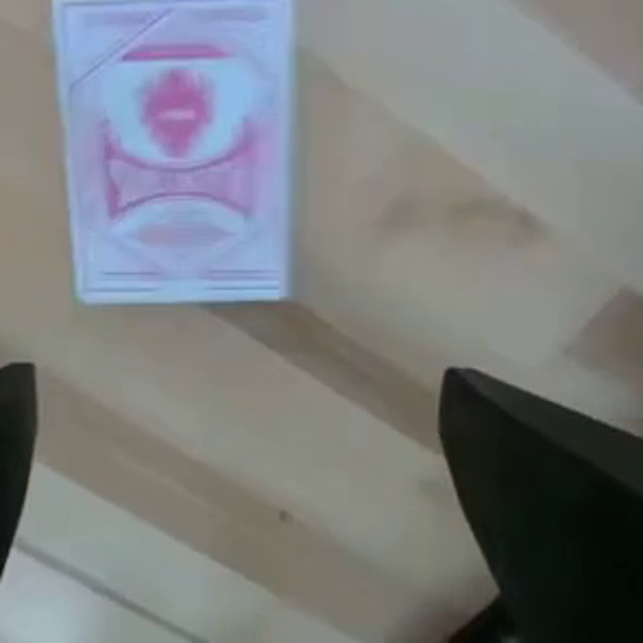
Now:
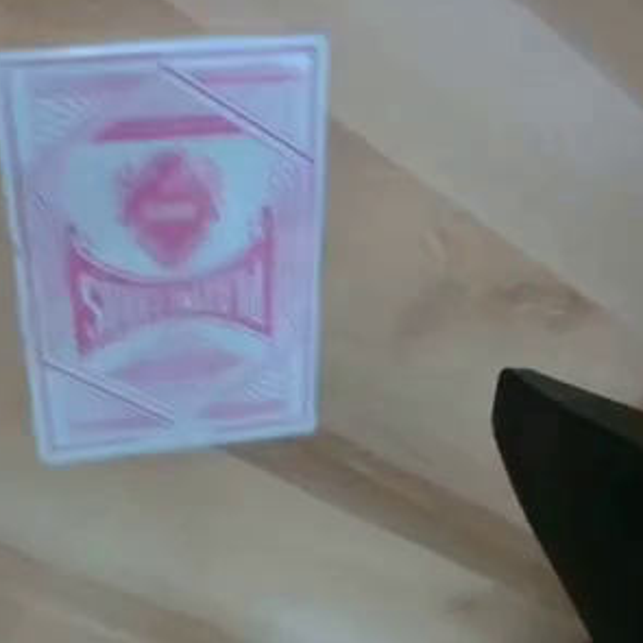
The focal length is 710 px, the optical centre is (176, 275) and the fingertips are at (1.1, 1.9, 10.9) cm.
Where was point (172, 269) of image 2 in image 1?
[177, 158]
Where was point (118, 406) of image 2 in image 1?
[135, 262]
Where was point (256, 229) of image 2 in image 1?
[239, 132]
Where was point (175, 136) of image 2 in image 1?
[181, 58]
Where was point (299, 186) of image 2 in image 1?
[271, 100]
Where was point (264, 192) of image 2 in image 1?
[246, 104]
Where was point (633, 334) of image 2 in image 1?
[584, 255]
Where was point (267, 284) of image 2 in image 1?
[248, 176]
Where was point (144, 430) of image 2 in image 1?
[154, 283]
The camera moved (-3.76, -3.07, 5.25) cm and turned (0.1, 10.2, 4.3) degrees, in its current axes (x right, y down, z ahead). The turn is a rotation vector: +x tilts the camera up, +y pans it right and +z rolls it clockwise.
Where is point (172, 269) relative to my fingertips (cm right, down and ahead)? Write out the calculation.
Same point in image 1: (177, 158)
Lens distortion: small
With the camera's turn undone = (177, 158) rotated by (-0.1, -10.2, -4.3) degrees = (40, 162)
Shift in x = 40 - 172 = -132 px
Pixels from centre = 40 - 176 = -136 px
Depth = (focal length * move right - pixels from centre * move ahead) / shift = (710 * (-3.76) - (-136) * 5.25) / (-132) = (-2669.6 - (-714)) / (-132) = -1955.6 / (-132) = 14.8 cm
Right of the camera = (x - centre x) * depth / focal length = (172 - 176) * 14.8 / 710 = -0.1 cm
Down from the camera = (y - centre y) * depth / focal length = (269 - 275) * 14.8 / 710 = -0.1 cm
From the fingertips = (right, down, depth) - fingertips = (-0.1, -0.1, 14.8) - (1.1, 1.9, 10.9) = (-1.2, -2.0, 3.9) cm
Between the fingers? no
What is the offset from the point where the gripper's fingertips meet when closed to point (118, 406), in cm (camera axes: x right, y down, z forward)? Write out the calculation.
Same point in image 1: (135, 262)
Lens distortion: small
With the camera's turn undone = (135, 262) rotated by (-0.1, -10.2, -4.3) degrees = (5, 271)
Shift in y = 271 - 406 = -135 px
Pixels from centre = 271 - 275 = -4 px
Depth = (focal length * move down - pixels from centre * move ahead) / shift = (710 * (-3.07) - (-4) * 5.25) / (-135) = (-2179.7 - (-21)) / (-135) = -2158.7 / (-135) = 16.0 cm
Right of the camera = (x - centre x) * depth / focal length = (118 - 176) * 16.0 / 710 = -1.3 cm
Down from the camera = (y - centre y) * depth / focal length = (406 - 275) * 16.0 / 710 = 3.0 cm
From the fingertips = (right, down, depth) - fingertips = (-1.3, 3.0, 16.0) - (1.1, 1.9, 10.9) = (-2.4, 1.1, 5.1) cm
Between the fingers? no
